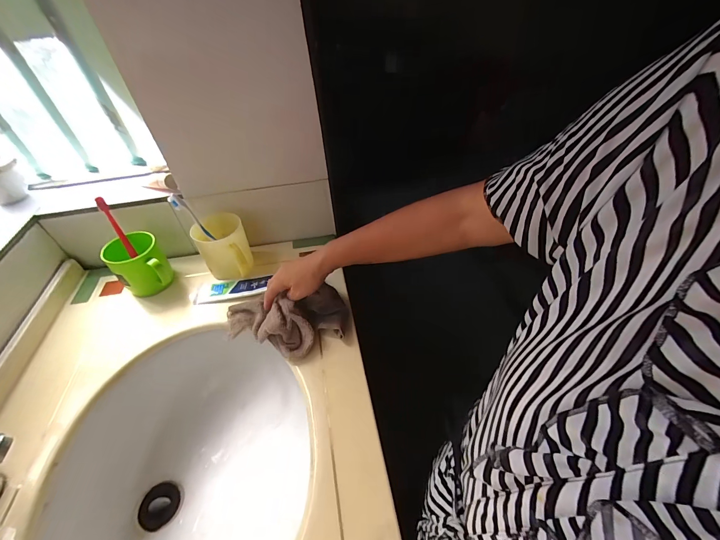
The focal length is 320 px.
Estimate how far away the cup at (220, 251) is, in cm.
61.3
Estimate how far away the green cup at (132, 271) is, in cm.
58.9
